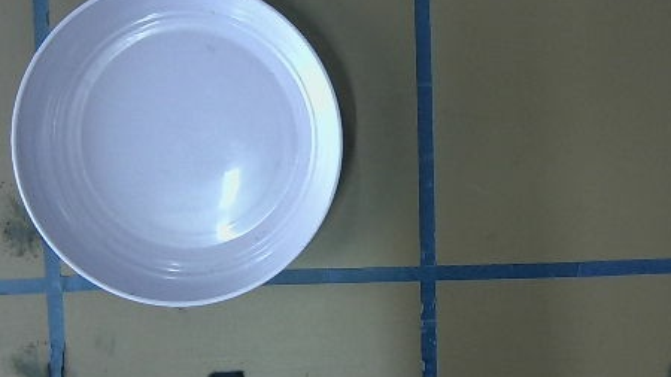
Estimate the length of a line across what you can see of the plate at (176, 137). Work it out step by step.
Actual size ~ 19.7 cm
Edge pixels: (11, 141), (340, 141)
Size in the image = 340 - 11 = 329 px
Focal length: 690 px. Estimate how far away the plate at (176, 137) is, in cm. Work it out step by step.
Depth = focal length * actual size / size in the image = 690 * 19.7 / 329 = 41.3 cm
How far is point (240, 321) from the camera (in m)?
0.446
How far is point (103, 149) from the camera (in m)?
0.437
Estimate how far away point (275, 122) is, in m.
0.439
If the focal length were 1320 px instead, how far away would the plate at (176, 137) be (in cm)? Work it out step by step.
Depth = focal length * actual size / size in the image = 1320 * 19.7 / 329 = 79.0 cm
